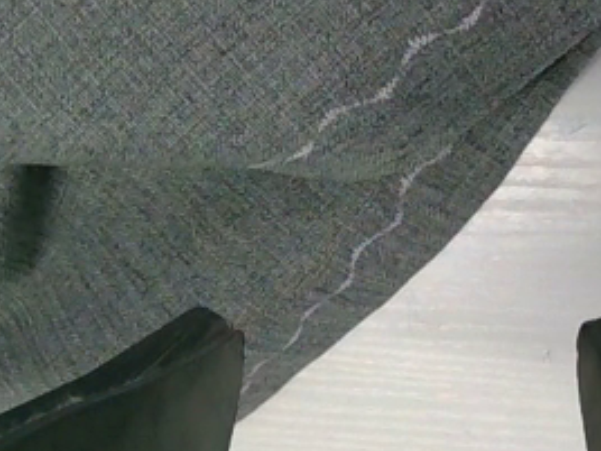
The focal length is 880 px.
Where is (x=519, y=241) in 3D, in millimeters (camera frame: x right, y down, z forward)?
(55, 4, 216)

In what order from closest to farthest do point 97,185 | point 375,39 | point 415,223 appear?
point 375,39 < point 415,223 < point 97,185

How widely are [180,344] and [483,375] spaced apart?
132mm

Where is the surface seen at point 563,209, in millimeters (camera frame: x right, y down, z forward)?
(64, -4, 209)

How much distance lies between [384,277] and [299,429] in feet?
0.211

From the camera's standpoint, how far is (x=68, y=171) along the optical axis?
24.6 cm

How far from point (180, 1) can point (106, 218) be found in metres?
0.080

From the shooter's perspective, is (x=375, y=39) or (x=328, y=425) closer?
(x=375, y=39)

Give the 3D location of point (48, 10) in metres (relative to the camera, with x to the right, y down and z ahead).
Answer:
(-0.053, -0.045, 0.194)

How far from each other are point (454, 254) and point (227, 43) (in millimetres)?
80

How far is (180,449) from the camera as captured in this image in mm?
117

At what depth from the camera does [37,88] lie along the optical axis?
200mm

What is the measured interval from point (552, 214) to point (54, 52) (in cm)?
11.9

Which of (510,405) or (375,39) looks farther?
(510,405)

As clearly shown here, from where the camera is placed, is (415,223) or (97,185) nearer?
(415,223)

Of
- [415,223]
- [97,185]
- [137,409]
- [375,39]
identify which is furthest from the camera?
[97,185]

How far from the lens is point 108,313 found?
0.843 feet

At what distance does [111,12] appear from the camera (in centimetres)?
19.1

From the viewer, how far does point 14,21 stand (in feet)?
0.644

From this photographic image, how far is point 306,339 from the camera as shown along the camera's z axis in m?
0.241

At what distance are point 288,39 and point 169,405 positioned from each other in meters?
0.097

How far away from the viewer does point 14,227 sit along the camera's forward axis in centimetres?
25.0

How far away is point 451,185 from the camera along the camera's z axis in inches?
8.34
